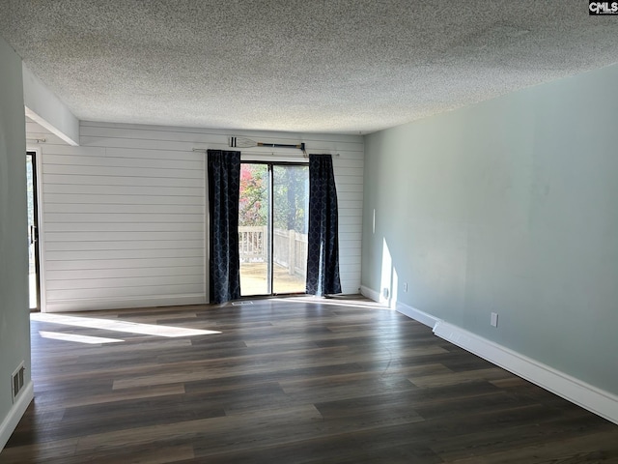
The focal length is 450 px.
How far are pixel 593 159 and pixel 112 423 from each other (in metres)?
3.63

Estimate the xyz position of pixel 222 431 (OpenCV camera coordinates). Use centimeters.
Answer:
(-53, 122, 275)

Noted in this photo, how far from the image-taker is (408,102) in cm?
431

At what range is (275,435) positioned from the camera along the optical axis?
272 centimetres

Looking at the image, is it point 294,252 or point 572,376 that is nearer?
point 572,376

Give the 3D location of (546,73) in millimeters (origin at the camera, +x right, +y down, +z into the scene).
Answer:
(1714, -1142, 3246)

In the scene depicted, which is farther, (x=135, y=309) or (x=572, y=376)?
(x=135, y=309)

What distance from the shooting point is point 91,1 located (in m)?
2.14

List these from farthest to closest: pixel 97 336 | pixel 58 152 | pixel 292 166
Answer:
pixel 292 166
pixel 58 152
pixel 97 336

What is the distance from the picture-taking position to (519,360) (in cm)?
374

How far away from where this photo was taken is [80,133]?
18.0ft

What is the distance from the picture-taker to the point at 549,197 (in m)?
3.46

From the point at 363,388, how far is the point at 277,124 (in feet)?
11.2

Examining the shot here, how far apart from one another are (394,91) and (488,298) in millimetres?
2064

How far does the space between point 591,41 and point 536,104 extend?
103 cm

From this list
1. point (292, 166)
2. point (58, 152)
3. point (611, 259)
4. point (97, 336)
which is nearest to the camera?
point (611, 259)

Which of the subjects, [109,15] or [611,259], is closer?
[109,15]

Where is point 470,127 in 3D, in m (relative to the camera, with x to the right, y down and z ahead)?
(1.58, -1.02, 4.38)

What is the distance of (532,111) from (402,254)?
2511 mm

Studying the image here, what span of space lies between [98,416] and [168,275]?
10.3 feet

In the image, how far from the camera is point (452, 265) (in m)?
4.67

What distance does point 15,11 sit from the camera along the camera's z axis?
2.28 m

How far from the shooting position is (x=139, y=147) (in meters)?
5.71
